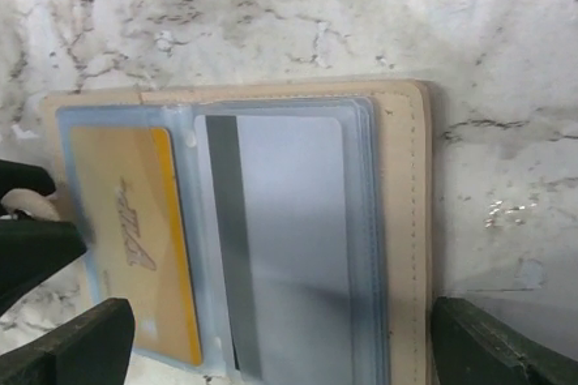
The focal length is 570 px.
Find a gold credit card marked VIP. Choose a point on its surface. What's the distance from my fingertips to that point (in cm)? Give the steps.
Where the fingertips would meet: pixel (283, 310), depth ≈ 14.9 cm
Gold credit card marked VIP: pixel (119, 154), depth ≈ 19.4 cm
Forward = object depth - fingertip depth = 19.4 - 14.9 = 4.5 cm
Right of the fingertips ≈ -5.9 cm
Down from the fingertips ≈ -4.8 cm
Straight-line distance = √(forward² + right² + down²) = √(4.5² + (-5.9)² + (-4.8)²) = 8.8 cm
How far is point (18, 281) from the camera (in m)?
0.202
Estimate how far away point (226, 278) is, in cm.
18.3
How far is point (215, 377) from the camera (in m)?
0.216
